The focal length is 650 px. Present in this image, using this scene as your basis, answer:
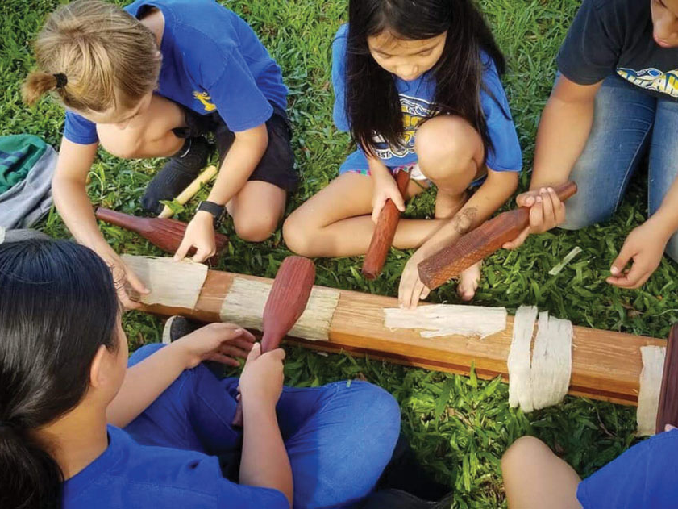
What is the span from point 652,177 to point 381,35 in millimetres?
1015

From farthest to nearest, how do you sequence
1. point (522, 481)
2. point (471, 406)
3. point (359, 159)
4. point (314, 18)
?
point (314, 18)
point (359, 159)
point (471, 406)
point (522, 481)

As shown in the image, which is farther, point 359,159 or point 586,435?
point 359,159

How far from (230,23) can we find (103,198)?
871 mm

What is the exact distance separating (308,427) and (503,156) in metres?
0.89

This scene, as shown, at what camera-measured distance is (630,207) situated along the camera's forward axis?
206 centimetres

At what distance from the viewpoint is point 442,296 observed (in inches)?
78.6

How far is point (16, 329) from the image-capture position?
0.99m

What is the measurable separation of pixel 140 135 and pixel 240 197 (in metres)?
0.38

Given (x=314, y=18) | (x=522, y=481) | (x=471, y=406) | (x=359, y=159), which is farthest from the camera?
(x=314, y=18)

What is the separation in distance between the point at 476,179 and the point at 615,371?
27.8 inches

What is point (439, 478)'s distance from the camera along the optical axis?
172 centimetres

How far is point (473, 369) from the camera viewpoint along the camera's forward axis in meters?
1.76

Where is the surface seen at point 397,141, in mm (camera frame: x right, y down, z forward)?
(170, -329, 1889)

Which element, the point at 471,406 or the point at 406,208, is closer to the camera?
the point at 471,406

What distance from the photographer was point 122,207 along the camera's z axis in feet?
8.07

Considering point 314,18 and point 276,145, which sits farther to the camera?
point 314,18

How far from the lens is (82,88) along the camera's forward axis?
1.59 m

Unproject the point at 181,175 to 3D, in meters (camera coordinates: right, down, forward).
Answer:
(-0.57, -0.29, 2.38)

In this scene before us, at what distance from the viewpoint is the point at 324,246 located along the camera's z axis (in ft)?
6.92

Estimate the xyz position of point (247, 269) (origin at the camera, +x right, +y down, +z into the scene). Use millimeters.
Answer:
(-312, 52, 2220)

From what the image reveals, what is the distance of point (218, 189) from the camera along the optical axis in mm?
2106

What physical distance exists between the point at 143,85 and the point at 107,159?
3.28ft
